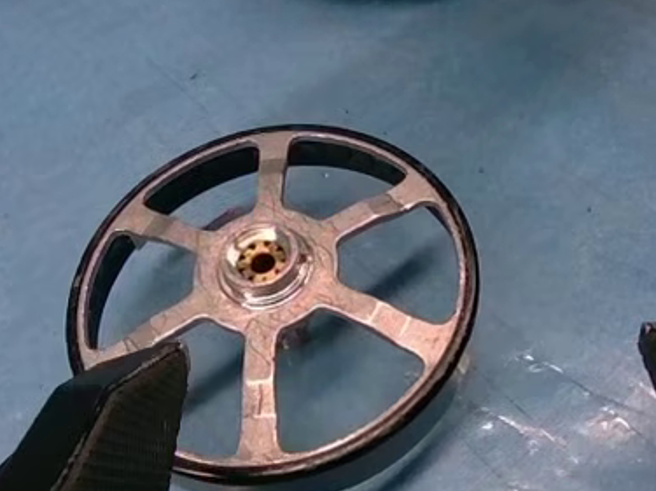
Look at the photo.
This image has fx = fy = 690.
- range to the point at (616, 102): 0.191 meters
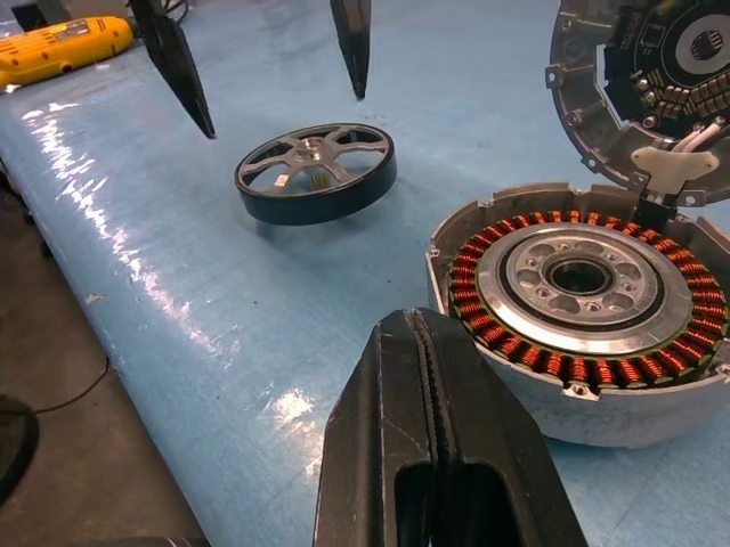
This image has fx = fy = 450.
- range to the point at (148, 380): 0.182 meters
